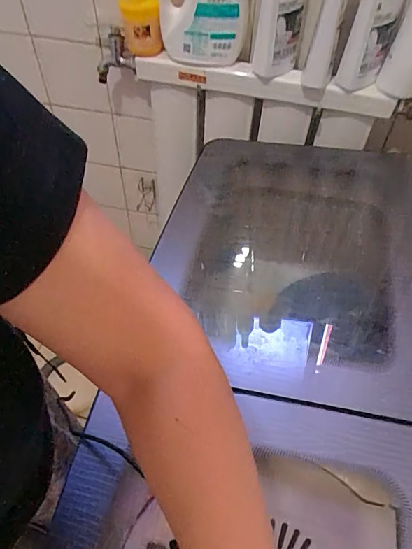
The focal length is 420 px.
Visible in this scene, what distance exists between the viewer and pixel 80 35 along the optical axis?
0.942 metres

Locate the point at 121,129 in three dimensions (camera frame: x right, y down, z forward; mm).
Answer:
(-222, -381, 1100)

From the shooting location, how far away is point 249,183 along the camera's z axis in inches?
37.75

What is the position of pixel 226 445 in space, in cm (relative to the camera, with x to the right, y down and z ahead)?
(1.3, 11.1, 26.9)

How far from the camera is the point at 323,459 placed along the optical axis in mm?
453

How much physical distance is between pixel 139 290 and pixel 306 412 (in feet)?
0.998

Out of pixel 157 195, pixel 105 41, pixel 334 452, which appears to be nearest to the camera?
pixel 334 452

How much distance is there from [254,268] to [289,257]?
0.147 metres

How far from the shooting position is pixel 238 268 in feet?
4.027

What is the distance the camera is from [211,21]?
78.1 cm

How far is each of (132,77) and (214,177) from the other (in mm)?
291

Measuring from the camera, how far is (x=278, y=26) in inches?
30.10

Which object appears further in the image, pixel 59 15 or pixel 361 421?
pixel 59 15

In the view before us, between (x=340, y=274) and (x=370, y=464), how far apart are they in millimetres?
643

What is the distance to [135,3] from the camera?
820 mm

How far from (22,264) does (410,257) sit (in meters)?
0.831

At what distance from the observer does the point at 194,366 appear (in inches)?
10.74

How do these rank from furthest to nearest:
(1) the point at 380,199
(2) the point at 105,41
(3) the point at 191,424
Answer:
(2) the point at 105,41
(1) the point at 380,199
(3) the point at 191,424

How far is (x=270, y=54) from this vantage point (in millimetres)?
826

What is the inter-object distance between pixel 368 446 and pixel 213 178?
2.469ft

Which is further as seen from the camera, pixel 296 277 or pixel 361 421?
pixel 296 277

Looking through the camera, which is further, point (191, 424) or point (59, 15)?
point (59, 15)

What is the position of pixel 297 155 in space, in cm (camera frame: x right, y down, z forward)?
(17.7, -23.0, 81.5)
